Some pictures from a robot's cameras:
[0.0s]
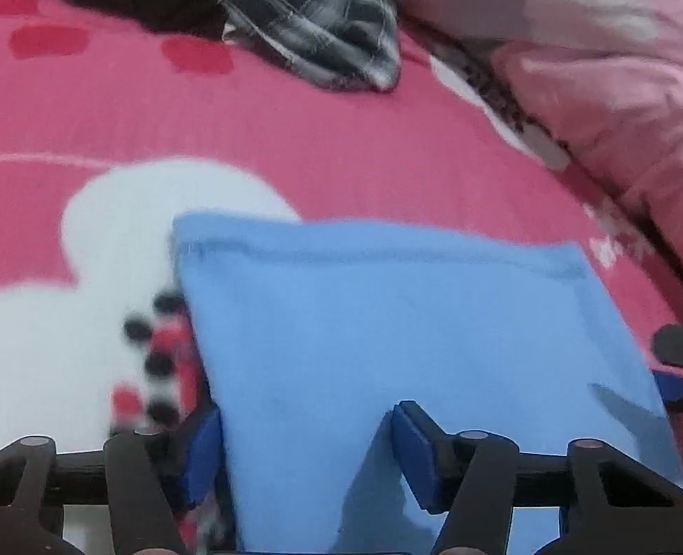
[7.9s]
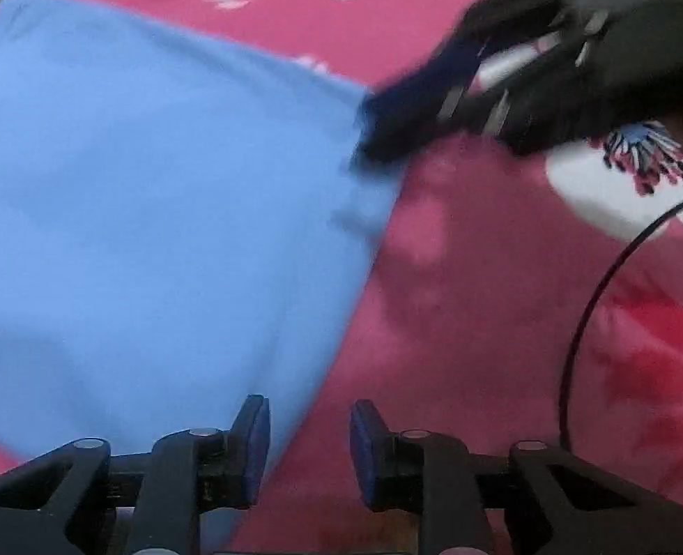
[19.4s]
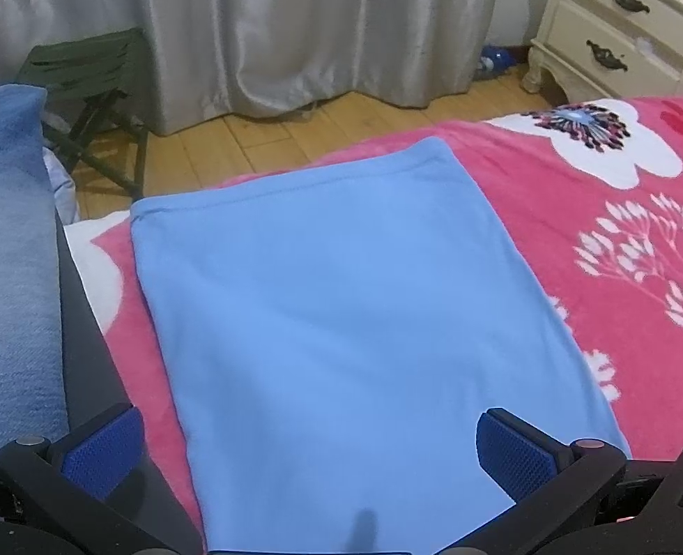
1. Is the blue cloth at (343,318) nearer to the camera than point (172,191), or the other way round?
The blue cloth at (343,318).
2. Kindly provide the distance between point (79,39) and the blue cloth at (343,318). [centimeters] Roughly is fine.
105 centimeters.
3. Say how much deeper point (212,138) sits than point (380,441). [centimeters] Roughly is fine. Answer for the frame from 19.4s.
96 centimeters.
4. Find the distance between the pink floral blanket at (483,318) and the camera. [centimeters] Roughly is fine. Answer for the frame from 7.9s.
25 centimeters.
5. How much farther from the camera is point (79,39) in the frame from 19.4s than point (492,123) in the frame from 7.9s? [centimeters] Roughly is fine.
82 centimeters.
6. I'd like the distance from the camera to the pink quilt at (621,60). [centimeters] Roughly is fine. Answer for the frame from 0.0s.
38 centimeters.
